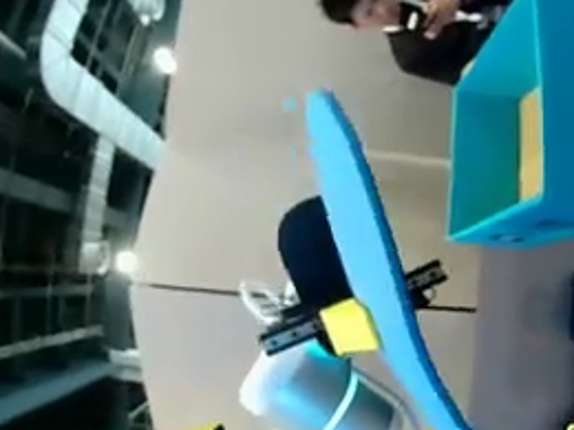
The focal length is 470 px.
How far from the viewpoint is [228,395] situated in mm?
1918

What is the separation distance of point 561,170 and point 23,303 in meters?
5.86

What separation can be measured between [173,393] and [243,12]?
1.70m

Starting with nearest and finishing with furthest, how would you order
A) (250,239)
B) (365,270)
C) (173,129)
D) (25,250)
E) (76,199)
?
(365,270) → (250,239) → (173,129) → (25,250) → (76,199)

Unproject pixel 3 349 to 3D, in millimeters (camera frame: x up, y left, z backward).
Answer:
(-1418, 3474, -4632)

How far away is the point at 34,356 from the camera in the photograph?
519.3 centimetres

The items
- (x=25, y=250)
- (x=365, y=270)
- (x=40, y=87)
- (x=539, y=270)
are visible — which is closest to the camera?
(x=365, y=270)

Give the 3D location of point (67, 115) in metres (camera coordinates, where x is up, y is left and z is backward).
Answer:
(1.191, 2.633, -4.984)

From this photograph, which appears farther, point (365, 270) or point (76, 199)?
point (76, 199)

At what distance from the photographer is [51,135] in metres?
5.15

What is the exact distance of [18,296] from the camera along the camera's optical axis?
4868 mm

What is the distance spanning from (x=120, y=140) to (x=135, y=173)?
61.0 centimetres

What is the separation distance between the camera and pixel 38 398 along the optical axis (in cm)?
475.4

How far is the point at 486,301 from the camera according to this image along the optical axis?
915 millimetres

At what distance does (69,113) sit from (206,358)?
416.8 cm

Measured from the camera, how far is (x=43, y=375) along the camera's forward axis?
16.815ft

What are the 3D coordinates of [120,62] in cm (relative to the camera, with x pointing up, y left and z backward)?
(204.3, 231.8, -578.2)

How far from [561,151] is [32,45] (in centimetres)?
520.4

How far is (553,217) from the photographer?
0.49m

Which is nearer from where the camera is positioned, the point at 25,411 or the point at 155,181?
the point at 155,181

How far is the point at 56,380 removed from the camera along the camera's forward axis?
5.14 meters

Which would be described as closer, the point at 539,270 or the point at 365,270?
the point at 365,270

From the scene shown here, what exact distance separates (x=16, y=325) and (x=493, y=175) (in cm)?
566.3
